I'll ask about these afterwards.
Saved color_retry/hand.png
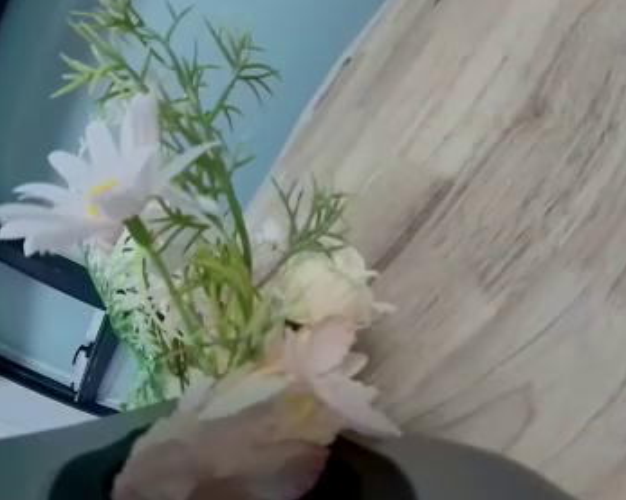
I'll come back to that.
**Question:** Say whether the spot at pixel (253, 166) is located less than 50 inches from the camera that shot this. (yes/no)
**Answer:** yes

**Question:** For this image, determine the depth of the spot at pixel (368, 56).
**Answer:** 15.3 inches

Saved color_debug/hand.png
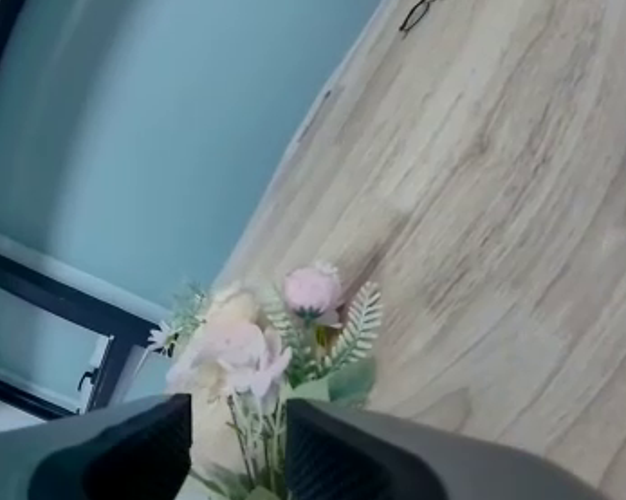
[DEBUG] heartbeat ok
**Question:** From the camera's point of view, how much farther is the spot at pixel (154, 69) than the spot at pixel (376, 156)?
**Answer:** 15.7 inches

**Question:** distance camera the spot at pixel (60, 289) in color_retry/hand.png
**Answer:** 29.4 inches

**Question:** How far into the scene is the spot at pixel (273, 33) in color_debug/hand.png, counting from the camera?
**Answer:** 30.1 inches

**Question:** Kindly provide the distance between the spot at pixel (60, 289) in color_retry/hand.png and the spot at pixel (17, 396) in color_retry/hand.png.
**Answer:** 36.5 inches

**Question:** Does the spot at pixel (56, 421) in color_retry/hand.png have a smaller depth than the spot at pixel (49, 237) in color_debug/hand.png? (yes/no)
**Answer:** no

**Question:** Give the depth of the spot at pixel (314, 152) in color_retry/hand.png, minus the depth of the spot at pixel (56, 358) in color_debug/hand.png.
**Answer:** -19.4 inches

